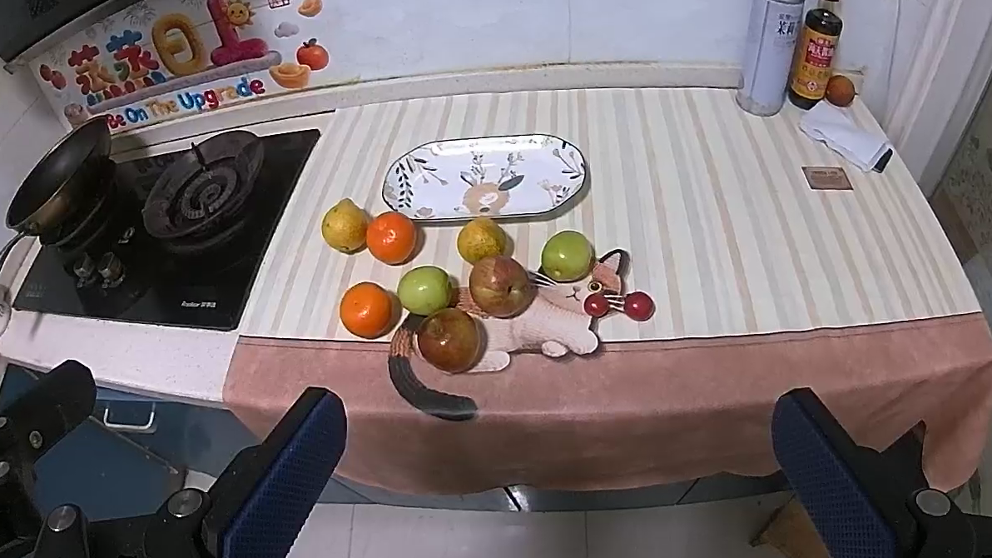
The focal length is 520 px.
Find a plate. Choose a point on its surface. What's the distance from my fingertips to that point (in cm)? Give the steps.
Where the fingertips would meet: pixel (562, 386), depth ≈ 12.9 cm
Plate: pixel (536, 172), depth ≈ 70.8 cm
Ahead = object depth − fingertip depth = 70.8 − 12.9 = 57.9 cm
Right of the fingertips ≈ -3.1 cm
Down from the fingertips ≈ -13.5 cm
Total distance = √(ahead² + right² + down²) = √(57.9² + (-3.1)² + (-13.5)²) = 59.5 cm
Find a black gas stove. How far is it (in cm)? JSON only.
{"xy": [171, 240], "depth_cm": 66.4}
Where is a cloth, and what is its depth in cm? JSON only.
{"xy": [827, 123], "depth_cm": 75.0}
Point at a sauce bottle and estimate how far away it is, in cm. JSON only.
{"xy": [818, 41], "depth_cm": 69.3}
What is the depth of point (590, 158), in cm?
73.3
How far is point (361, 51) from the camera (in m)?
0.787
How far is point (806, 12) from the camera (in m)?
0.708
